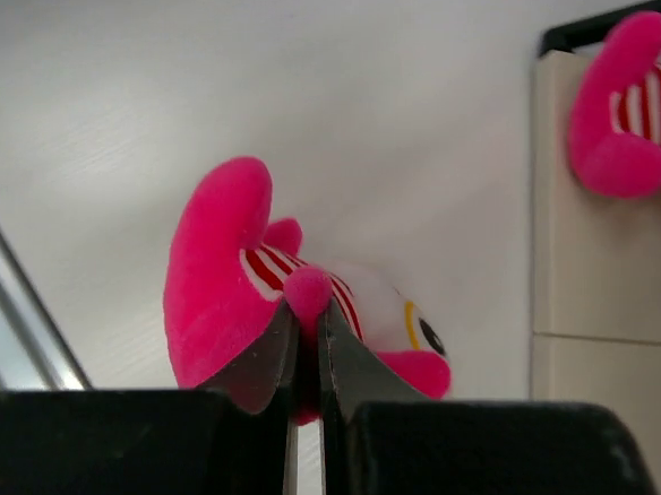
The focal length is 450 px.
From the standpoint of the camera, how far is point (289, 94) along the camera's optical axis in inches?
13.74

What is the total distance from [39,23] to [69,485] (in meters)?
0.409

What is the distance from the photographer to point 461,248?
0.348 metres

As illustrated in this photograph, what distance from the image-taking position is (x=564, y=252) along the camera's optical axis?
0.334 m

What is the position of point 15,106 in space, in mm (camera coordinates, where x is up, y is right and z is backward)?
(104, -232, -318)

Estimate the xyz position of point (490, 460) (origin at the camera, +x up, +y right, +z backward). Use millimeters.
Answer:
(-15, 11, -31)

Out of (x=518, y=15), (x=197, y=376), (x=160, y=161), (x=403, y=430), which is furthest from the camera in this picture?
(x=518, y=15)

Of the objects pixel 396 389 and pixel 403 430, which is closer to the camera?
pixel 403 430

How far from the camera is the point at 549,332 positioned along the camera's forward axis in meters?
0.325

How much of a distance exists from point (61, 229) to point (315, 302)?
0.263 metres

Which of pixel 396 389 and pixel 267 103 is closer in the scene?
pixel 396 389

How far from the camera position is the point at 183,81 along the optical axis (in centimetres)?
33.9

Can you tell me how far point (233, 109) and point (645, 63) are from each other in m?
0.281

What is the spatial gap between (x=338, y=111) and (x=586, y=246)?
21.7 cm

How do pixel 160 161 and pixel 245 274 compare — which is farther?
pixel 160 161

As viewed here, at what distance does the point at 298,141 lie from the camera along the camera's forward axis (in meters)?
0.344

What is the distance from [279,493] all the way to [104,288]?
28.7 cm

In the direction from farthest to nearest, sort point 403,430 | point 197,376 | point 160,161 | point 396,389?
point 160,161, point 197,376, point 396,389, point 403,430

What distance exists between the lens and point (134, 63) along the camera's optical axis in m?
0.335

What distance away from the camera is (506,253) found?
1.157 ft

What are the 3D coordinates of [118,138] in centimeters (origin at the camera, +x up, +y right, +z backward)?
(8.1, -15.8, -32.5)

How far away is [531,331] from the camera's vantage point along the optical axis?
0.342m

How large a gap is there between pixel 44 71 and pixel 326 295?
32.4 cm
